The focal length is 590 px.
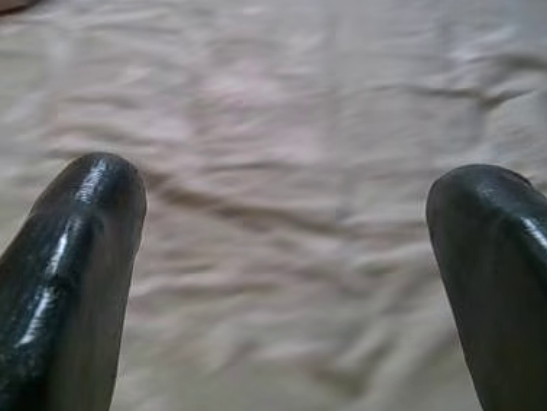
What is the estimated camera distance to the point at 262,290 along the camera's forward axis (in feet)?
1.188

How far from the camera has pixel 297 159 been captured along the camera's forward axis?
0.456 metres

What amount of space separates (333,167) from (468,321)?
1.187 ft

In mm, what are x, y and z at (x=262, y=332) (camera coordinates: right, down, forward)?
(-7, 73, 341)

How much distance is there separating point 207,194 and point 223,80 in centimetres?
15.5

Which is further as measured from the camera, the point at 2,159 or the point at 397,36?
the point at 397,36

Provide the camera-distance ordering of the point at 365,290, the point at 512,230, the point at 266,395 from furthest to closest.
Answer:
the point at 365,290 > the point at 266,395 > the point at 512,230

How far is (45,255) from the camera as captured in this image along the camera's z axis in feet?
0.219

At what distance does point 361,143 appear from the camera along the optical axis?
1.560 feet

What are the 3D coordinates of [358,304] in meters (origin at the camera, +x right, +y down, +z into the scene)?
(0.051, 0.060, 0.360)

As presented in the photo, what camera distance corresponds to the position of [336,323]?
0.350 meters

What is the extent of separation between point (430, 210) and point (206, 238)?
0.294 metres

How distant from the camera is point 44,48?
0.539m

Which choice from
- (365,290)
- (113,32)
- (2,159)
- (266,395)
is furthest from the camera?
(113,32)

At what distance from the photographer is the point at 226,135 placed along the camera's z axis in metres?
0.470

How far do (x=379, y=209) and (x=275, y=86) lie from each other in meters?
0.171

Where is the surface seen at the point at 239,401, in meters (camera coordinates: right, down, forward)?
(-0.018, 0.102, 0.310)

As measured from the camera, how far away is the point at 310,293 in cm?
36.4

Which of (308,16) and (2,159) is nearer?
(2,159)

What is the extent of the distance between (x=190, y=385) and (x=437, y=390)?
0.133m

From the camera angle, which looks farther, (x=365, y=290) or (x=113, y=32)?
(x=113, y=32)

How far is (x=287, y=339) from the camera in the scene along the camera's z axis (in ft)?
1.111

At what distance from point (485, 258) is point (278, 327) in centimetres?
26.8
